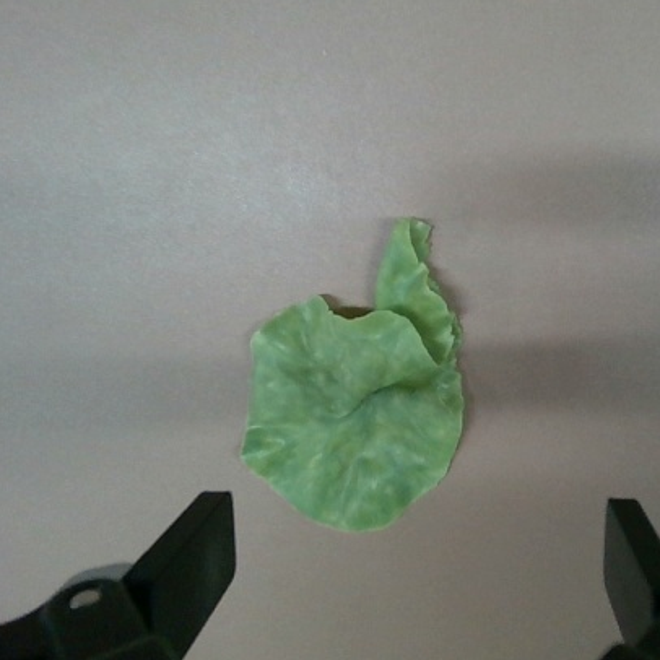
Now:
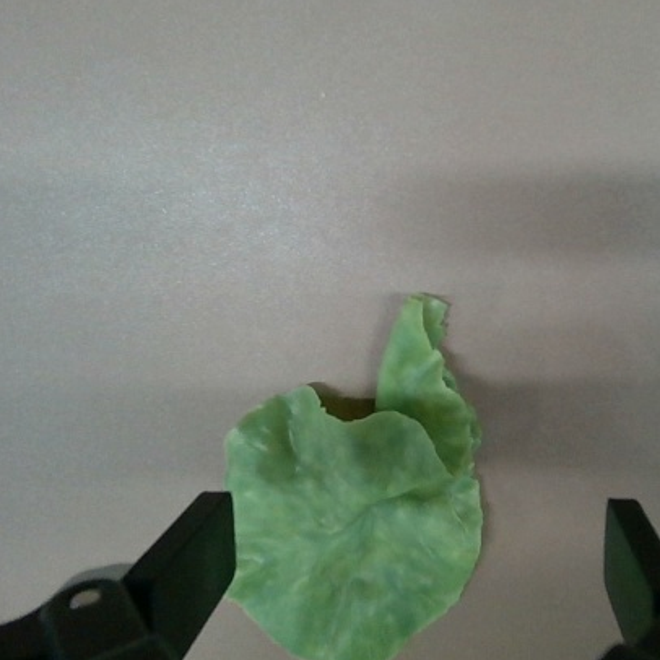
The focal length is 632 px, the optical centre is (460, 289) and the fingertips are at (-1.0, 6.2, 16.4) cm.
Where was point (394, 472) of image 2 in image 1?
[389, 362]
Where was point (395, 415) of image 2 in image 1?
[389, 314]
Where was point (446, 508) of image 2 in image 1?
[433, 394]
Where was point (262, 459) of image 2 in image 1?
[281, 356]
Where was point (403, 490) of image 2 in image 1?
[398, 378]
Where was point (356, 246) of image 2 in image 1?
[355, 179]
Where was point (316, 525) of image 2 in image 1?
[326, 411]
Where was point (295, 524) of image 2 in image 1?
[309, 410]
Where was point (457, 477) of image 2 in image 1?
[442, 369]
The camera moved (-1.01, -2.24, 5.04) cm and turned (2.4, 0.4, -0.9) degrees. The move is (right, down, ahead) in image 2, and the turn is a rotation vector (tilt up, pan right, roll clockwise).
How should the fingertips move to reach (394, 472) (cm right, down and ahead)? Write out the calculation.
In image 1: (389, 362)
Lens distortion: small
With the camera's turn undone = (389, 362) rotated by (-2.4, -0.4, 0.9) degrees = (383, 388)
Shift in y = 388 − 472 = -84 px
Pixels from centre = 388 − 289 = 99 px
Depth = (focal length × move down − pixels from centre × move ahead) / shift = (632 × (-2.24) − 99 × 5.04) / (-84) = (-1415.68 − 498.96) / (-84) = -1914.64 / (-84) = 22.8 cm
Right of the camera = (x − centre x) × depth / focal length = (394 − 460) × 22.8 / 632 = -2.4 cm
Down from the camera = (y − centre y) × depth / focal length = (472 − 289) × 22.8 / 632 = 6.6 cm
Offset = (right, down, depth) − fingertips = (-2.4, 6.6, 22.8) − (-1.0, 6.2, 16.4) = (-1.4, 0.4, 6.4) cm
Between the fingers? no
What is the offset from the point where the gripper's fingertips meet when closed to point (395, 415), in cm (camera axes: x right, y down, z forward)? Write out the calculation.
In image 1: (389, 314)
Lens distortion: small
With the camera's turn undone = (389, 314) rotated by (-2.4, -0.4, 0.9) degrees = (384, 339)
Shift in y = 339 − 415 = -76 px
Pixels from centre = 339 − 289 = 50 px
Depth = (focal length × move down − pixels from centre × move ahead) / shift = (632 × (-2.24) − 50 × 5.04) / (-76) = (-1415.68 − 252) / (-76) = -1667.68 / (-76) = 21.9 cm
Right of the camera = (x − centre x) × depth / focal length = (395 − 460) × 21.9 / 632 = -2.3 cm
Down from the camera = (y − centre y) × depth / focal length = (415 − 289) × 21.9 / 632 = 4.4 cm
Offset = (right, down, depth) − fingertips = (-2.3, 4.4, 21.9) − (-1.0, 6.2, 16.4) = (-1.3, -1.8, 5.5) cm
Between the fingers? no
